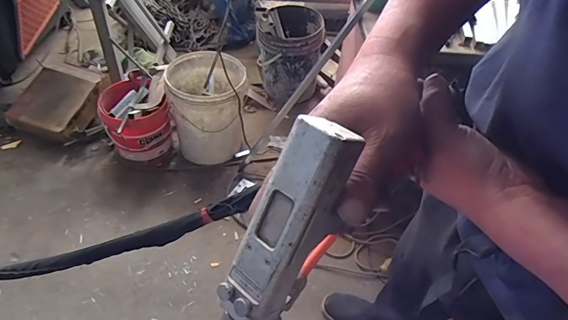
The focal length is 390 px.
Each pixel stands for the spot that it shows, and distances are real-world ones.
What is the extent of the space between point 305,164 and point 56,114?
164.6cm

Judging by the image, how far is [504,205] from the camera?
0.928 feet

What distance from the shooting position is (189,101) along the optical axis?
134.6 centimetres

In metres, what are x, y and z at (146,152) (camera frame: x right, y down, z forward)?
(-0.535, -0.028, 1.518)

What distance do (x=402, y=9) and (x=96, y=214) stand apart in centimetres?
137.8

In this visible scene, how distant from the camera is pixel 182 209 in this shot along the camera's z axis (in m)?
1.466

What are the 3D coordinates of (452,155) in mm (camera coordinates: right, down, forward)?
(127, -4, 297)

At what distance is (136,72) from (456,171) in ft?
4.853

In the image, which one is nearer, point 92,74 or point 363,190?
point 363,190

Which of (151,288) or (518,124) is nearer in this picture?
(518,124)

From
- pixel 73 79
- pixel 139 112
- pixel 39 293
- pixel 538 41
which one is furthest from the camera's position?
pixel 73 79

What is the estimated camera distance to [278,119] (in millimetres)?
1389

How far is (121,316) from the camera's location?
1.159m

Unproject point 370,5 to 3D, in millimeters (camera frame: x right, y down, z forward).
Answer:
(239, -427, 1086)

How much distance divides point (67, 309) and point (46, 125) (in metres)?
0.772

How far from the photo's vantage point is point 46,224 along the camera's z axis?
136.6cm

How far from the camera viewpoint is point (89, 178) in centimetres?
151.3

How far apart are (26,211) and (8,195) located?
111mm

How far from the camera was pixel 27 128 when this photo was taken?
1584mm

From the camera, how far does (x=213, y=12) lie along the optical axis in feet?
7.375

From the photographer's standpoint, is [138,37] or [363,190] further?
[138,37]

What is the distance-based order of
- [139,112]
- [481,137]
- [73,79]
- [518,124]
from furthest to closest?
[73,79]
[139,112]
[481,137]
[518,124]

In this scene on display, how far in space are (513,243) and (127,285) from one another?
1.200 m
